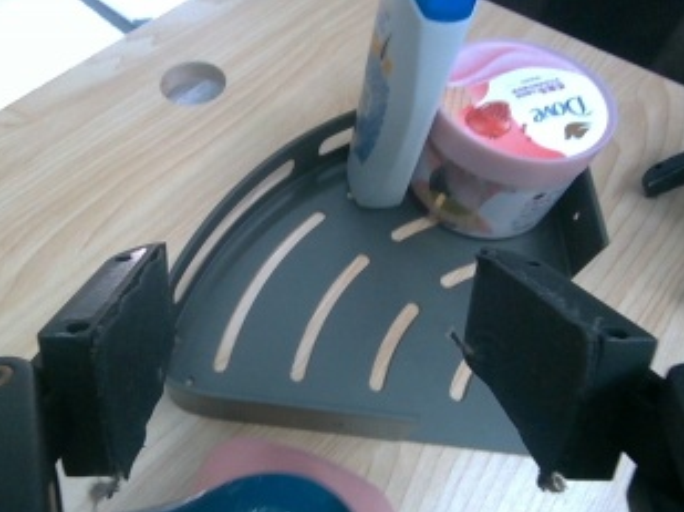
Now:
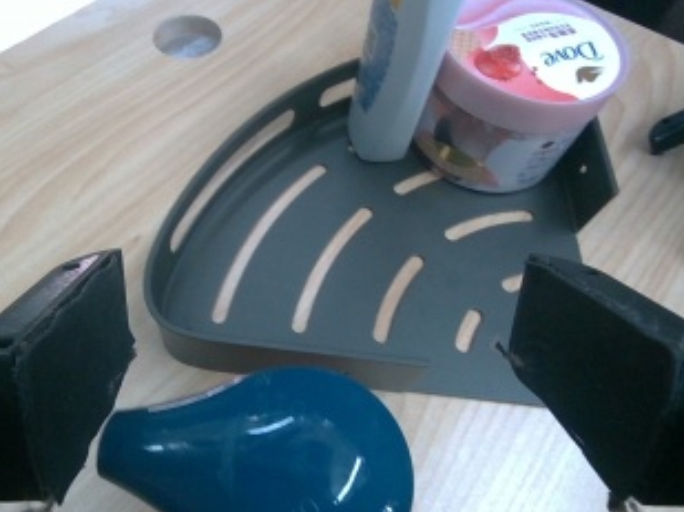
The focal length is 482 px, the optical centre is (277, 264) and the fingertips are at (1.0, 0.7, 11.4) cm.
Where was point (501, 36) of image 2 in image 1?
[492, 93]
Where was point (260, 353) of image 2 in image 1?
[256, 405]
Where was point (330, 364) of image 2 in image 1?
[326, 416]
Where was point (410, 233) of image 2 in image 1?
[406, 280]
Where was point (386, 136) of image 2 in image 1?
[383, 184]
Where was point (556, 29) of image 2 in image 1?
[545, 85]
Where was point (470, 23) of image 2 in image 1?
[462, 79]
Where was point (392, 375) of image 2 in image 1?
[386, 428]
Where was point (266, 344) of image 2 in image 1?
[262, 397]
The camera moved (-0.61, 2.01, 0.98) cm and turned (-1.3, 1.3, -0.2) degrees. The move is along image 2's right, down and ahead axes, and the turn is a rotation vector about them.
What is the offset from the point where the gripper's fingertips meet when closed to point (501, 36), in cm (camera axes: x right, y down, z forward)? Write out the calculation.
Same point in image 1: (492, 93)
Lens distortion: small
Corrected for the turn = (492, 93) rotated by (1.3, -1.3, 0.2) degrees = (481, 83)
Shift in y = 83 - 36 = 47 px
Pixels from centre = 83 - 264 = -181 px
Depth = (focal length * move down - pixels from centre * move ahead) / shift = (482 * 2.01 - (-181) * 0.98) / 47 = (968.82 - (-177.38)) / 47 = 1146.2 / 47 = 24.4 cm
Right of the camera ~ 11.5 cm
Down from the camera ~ -11.7 cm
From the fingertips = (right, down, depth) - fingertips = (11.5, -11.7, 24.4) - (1.0, 0.7, 11.4) = (10.5, -12.4, 13.0) cm
Would closing now pinch that exact spot? no
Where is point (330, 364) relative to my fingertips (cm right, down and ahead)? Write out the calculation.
Same point in image 1: (326, 416)
Lens distortion: small
Corrected for the turn = (326, 416) rotated by (1.3, -1.3, 0.2) degrees = (314, 404)
Shift in y = 404 - 364 = 40 px
Pixels from centre = 404 - 264 = 140 px
Depth = (focal length * move down - pixels from centre * move ahead) / shift = (482 * 2.01 - 140 * 0.98) / 40 = (968.82 - 137.2) / 40 = 831.62 / 40 = 20.8 cm
Right of the camera = (x - centre x) * depth / focal length = (330 - 277) * 20.8 / 482 = 2.3 cm
Down from the camera = (y - centre y) * depth / focal length = (364 - 264) * 20.8 / 482 = 4.3 cm
From the fingertips = (right, down, depth) - fingertips = (2.3, 4.3, 20.8) - (1.0, 0.7, 11.4) = (1.3, 3.6, 9.4) cm
Would closing now pinch that exact spot? no
